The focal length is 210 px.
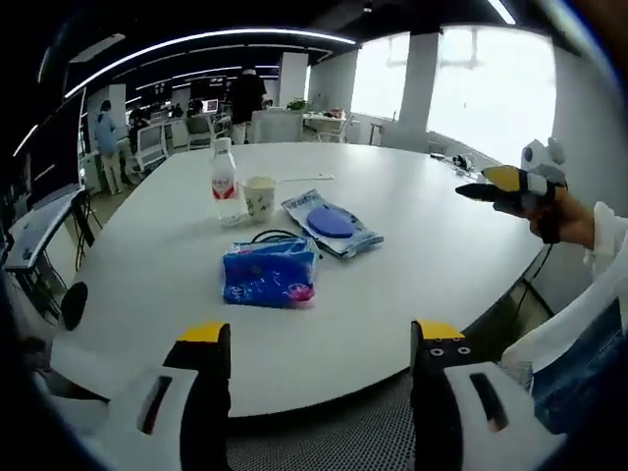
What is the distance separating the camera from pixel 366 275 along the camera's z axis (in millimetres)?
330

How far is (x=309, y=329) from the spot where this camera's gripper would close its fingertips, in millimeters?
139

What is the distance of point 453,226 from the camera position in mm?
501

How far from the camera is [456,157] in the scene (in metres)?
1.421

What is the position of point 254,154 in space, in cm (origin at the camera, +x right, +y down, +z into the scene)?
(-30.0, -35.9, 86.8)

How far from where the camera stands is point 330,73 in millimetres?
4609

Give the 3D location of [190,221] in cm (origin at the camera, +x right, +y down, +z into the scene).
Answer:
(-29.5, -2.7, 40.6)

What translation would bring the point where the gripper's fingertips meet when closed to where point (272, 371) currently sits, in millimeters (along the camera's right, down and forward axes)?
(-51, 105, 66)

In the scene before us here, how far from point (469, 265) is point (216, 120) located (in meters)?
3.734

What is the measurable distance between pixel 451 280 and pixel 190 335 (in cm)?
40.3

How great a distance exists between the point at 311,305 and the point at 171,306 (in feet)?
0.692

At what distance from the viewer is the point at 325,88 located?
501.4 cm

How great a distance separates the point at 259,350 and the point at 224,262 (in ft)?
0.421

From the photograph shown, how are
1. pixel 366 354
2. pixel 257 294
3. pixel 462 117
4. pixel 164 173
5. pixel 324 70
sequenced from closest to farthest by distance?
pixel 366 354 < pixel 257 294 < pixel 164 173 < pixel 462 117 < pixel 324 70

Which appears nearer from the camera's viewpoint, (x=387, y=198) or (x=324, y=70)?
(x=387, y=198)

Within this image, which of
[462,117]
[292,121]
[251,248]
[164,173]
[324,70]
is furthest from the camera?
[324,70]

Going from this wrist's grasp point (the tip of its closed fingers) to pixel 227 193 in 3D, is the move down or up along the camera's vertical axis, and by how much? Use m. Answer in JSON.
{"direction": "up", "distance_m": 0.125}

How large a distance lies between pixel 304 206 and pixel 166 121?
357.6 centimetres

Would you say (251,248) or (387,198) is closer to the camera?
(251,248)

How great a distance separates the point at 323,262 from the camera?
0.347 m

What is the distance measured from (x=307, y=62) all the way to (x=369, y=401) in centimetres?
678.2

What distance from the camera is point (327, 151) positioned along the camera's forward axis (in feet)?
3.248

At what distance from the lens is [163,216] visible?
41.2 cm

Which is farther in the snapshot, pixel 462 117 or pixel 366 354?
pixel 462 117

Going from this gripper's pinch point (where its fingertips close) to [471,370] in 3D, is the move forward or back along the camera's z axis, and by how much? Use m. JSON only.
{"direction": "back", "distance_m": 0.074}

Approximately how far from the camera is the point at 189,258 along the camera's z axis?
0.316 meters

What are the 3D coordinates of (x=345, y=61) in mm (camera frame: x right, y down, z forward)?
(650, -4352, 3877)
